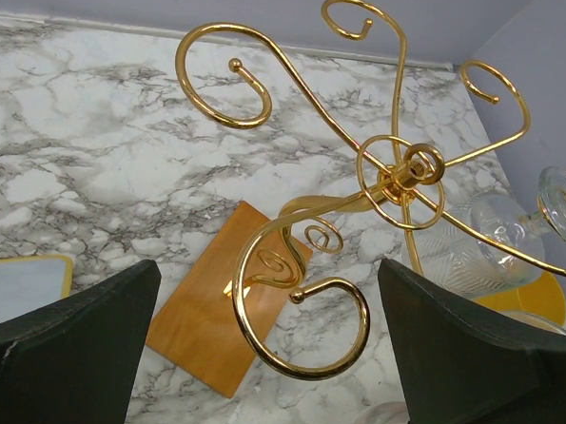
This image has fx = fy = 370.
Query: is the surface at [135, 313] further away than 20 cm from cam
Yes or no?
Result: no
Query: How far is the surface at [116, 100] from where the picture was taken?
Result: 51.0 cm from the camera.
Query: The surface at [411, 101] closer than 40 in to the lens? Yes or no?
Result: yes
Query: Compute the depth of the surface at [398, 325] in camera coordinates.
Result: Somewhere near 12.5 cm.
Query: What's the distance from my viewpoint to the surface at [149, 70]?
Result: It's about 54.8 cm away.
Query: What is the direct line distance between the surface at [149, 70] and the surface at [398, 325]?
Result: My estimate is 54.3 cm.
